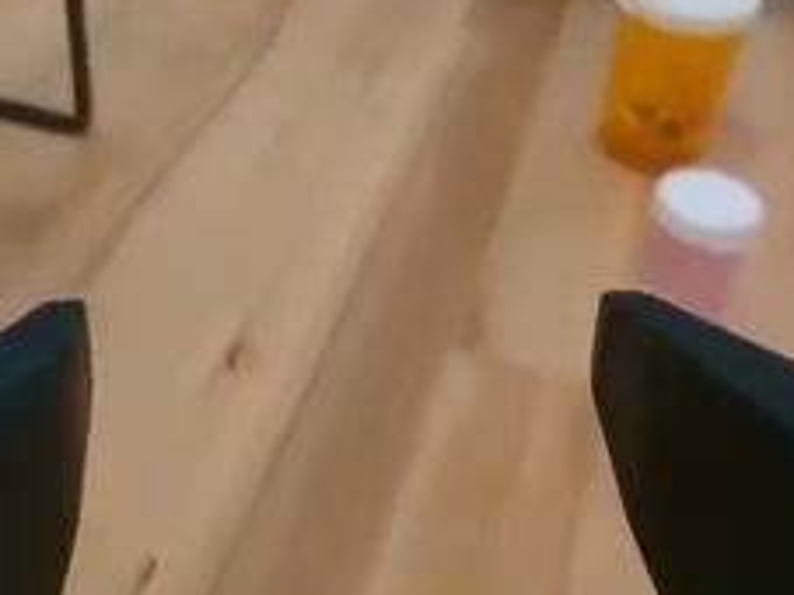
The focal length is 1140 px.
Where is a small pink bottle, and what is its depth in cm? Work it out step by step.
Location: (708, 211)
Endpoints: (651, 220), (745, 257)
Size in the image = sqrt((745 - 651)**2 + (257 - 220)**2) = 101 px
Real size ~ 2.5 cm
Distance from the camera = focal length * real size / size in the image = 1140 * 2.5 / 101 = 28.2 cm
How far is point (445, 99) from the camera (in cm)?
44.7
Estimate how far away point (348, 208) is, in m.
0.388
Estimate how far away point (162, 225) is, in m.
0.379
